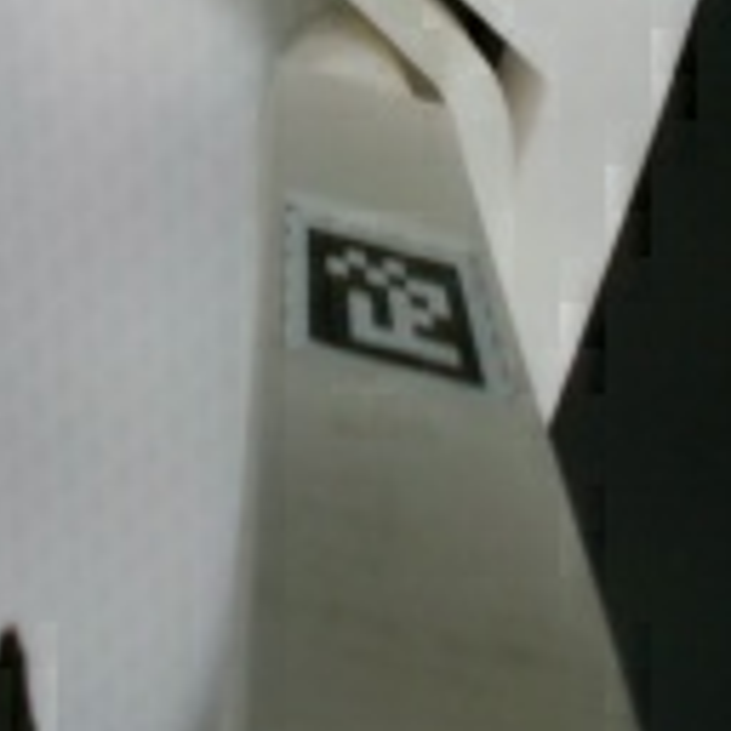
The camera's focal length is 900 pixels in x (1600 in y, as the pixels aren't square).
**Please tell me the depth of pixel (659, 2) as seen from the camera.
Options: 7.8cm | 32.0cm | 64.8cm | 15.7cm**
15.7cm

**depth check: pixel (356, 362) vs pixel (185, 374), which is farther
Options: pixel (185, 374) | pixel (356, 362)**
pixel (185, 374)

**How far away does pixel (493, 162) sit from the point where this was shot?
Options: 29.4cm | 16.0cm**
16.0cm

